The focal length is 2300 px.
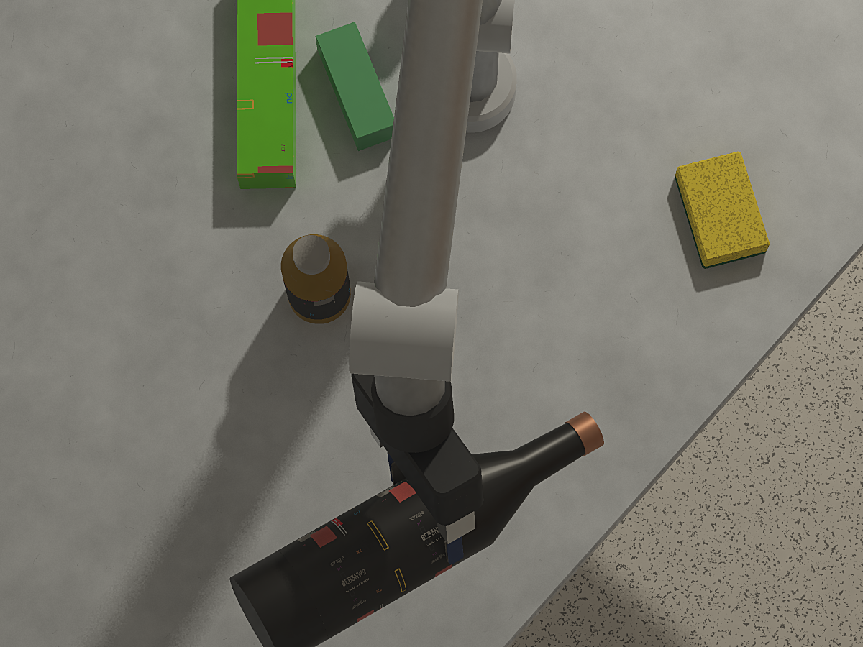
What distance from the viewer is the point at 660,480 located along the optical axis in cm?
269.1

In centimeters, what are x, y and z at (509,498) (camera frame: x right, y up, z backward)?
(5.9, -13.2, -173.3)

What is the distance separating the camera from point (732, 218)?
197.7 centimetres

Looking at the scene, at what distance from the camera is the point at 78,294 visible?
6.526ft

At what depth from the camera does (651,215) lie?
2004mm

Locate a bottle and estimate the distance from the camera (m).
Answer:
[316, 278], 1.883 m

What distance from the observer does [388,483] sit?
1.94 metres

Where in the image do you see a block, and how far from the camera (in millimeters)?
(356, 85), 2002 millimeters

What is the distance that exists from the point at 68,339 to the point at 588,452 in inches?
19.25

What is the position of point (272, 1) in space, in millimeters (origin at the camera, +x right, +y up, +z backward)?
(-139, 282, -2015)

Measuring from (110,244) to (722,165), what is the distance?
536mm

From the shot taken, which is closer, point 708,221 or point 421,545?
point 421,545

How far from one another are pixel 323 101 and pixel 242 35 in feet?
0.30

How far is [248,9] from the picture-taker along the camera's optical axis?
6.604 feet

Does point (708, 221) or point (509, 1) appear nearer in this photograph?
point (509, 1)

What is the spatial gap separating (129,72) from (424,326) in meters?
0.66

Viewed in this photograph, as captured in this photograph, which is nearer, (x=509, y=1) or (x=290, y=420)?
(x=509, y=1)

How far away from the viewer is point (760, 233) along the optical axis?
1.97 meters

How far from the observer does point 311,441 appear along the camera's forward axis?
6.411 ft
